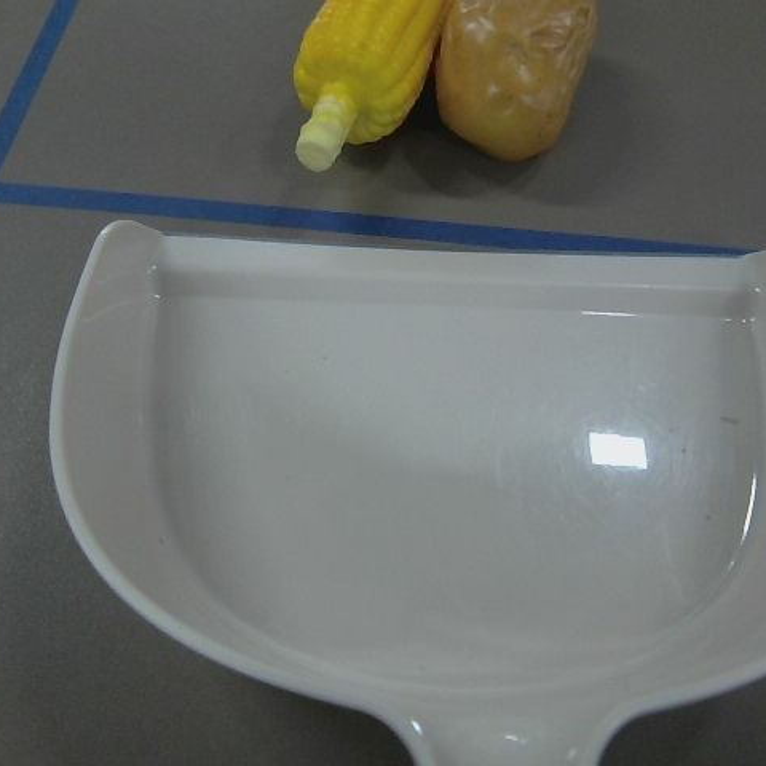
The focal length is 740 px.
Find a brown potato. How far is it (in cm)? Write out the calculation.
Pixel: (511, 63)
Opposite edges: (436, 80), (578, 80)
Span in pixels = 578 - 436 = 142 px
Real span: about 5.6 cm
Distance = focal length * real span / span in pixels = 740 * 5.6 / 142 = 29.2 cm
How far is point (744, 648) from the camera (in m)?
0.191
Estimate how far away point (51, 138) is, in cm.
30.0
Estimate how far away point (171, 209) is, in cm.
28.4
